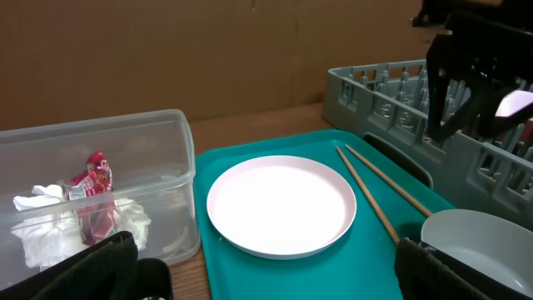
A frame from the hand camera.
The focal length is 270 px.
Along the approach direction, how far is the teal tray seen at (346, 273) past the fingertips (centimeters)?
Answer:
Around 12.0cm to go.
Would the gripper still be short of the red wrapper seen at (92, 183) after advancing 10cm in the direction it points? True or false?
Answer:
true
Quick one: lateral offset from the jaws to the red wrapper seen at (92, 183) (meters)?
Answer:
Probably 0.216m left.
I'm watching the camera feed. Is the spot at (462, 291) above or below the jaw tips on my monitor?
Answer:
The spot at (462, 291) appears below the jaw tips in the frame.
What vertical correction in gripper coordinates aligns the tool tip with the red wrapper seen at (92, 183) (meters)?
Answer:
The gripper should go 0.111m down.
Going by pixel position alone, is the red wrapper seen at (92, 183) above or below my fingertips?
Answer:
In the picture, the red wrapper seen at (92, 183) is above the fingertips.
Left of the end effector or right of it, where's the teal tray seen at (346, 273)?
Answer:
That's right.
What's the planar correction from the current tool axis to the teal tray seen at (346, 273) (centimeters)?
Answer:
It's 8.1cm right and 16.0cm down in the gripper's frame.
